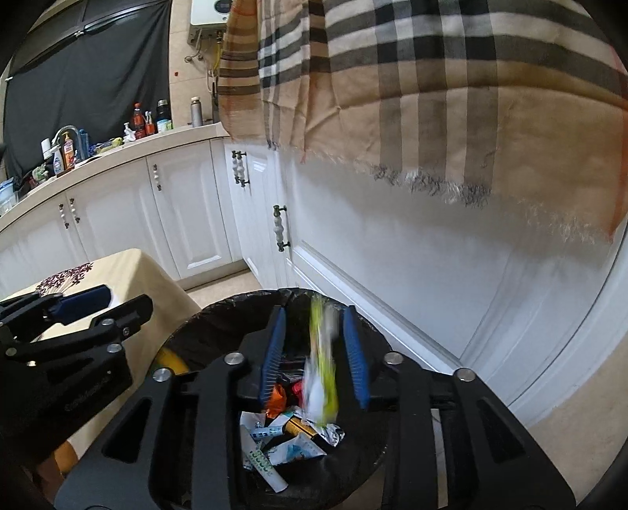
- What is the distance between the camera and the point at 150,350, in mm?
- 213 mm, roughly.
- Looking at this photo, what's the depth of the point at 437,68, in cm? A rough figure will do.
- 12 cm.
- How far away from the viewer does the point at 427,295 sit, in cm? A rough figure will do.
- Roughly 27 cm from the viewpoint.
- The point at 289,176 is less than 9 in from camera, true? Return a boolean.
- False
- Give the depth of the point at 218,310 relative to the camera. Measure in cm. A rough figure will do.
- 30 cm.
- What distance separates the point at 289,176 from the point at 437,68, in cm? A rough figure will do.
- Best guess: 40 cm.
